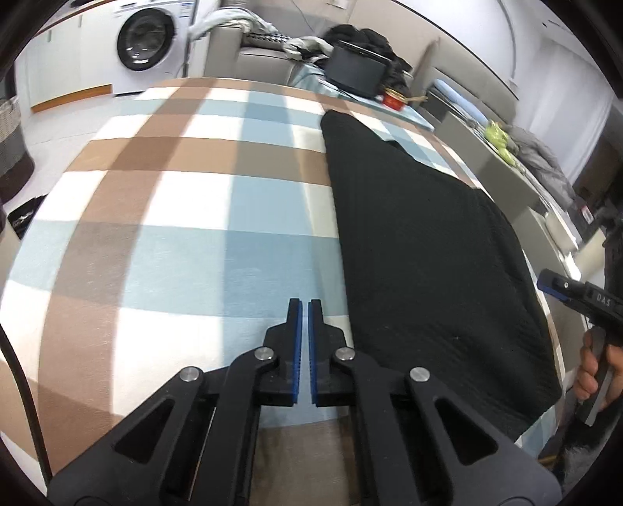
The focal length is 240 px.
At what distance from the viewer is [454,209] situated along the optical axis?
285 mm

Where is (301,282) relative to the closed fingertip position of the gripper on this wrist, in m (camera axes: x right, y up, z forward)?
(0.001, 0.007, 0.043)

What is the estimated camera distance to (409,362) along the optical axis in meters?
0.141

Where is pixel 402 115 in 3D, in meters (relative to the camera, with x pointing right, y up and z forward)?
(0.509, 0.655, 1.020)

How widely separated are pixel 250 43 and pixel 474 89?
3.243 metres

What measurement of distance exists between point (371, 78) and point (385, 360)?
3.911 ft

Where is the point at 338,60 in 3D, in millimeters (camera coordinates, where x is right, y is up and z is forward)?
(177, 876, 898)

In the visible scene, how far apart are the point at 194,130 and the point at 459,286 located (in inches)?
13.86

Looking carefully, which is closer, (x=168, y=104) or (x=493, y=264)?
(x=493, y=264)

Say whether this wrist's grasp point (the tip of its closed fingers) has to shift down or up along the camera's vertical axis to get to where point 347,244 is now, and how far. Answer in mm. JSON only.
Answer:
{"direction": "up", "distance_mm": 35}

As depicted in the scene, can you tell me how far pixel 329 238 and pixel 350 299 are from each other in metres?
0.059

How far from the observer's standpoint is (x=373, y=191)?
0.816 feet

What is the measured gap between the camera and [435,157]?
44.1 cm

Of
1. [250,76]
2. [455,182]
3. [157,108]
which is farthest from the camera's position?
[250,76]

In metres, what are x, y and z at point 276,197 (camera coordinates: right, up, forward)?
(-0.023, 0.043, 0.220)

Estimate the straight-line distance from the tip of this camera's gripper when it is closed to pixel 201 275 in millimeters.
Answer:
74

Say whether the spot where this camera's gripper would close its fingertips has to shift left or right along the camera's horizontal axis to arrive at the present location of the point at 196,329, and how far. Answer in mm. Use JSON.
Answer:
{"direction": "left", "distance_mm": 64}

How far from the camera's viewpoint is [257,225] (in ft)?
0.637

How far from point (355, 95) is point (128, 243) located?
1.161 metres

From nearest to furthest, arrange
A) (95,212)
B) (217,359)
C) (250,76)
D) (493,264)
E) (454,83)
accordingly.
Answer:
(217,359), (95,212), (493,264), (250,76), (454,83)

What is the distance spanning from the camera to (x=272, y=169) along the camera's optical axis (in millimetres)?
246

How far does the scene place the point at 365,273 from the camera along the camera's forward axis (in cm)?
18.5

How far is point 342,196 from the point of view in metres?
0.237

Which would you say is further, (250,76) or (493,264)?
(250,76)

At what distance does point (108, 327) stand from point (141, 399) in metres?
0.050

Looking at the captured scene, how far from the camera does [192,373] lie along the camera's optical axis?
6.7cm

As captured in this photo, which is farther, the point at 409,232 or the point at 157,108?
the point at 157,108
